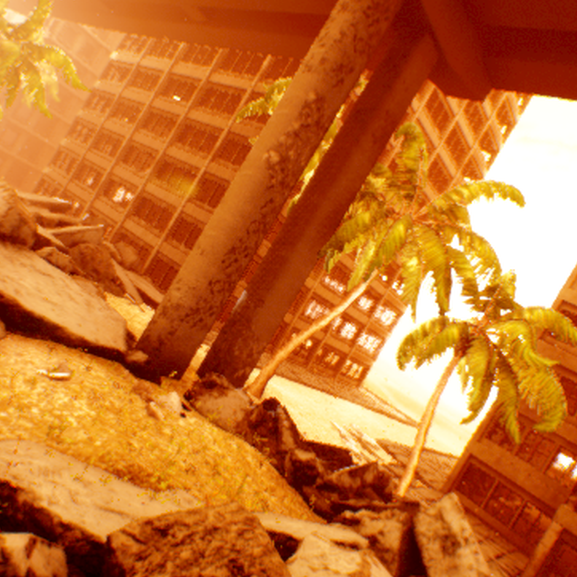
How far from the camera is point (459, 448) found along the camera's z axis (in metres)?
71.6

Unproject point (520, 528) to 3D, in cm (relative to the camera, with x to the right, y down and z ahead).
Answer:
(1276, 1333, 2941)

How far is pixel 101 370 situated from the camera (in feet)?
37.3

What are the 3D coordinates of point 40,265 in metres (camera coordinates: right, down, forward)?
(-6.85, -0.64, 13.59)

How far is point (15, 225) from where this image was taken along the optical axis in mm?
13191

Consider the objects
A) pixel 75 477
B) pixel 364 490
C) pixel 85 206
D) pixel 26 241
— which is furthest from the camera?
pixel 85 206

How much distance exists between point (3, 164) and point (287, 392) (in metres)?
44.9

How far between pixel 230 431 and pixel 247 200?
6276 mm

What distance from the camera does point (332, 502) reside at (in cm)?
1099

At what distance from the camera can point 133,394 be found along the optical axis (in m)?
10.8

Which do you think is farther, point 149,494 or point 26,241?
point 26,241

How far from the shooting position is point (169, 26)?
32.3 m

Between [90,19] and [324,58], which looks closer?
[324,58]

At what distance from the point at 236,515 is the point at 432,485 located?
80.4ft

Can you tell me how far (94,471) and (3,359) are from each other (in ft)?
12.3

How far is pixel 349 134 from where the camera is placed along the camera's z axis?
659 inches

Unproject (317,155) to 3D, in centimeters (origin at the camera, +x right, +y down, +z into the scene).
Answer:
(120, -578, 2218)

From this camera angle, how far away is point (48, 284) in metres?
12.9

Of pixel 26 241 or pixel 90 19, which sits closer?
pixel 26 241

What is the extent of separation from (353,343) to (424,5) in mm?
32935

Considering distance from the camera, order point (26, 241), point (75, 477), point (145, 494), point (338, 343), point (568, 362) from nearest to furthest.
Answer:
point (75, 477) < point (145, 494) < point (26, 241) < point (568, 362) < point (338, 343)

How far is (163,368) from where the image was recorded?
1443 cm

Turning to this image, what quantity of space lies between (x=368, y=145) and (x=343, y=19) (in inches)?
155
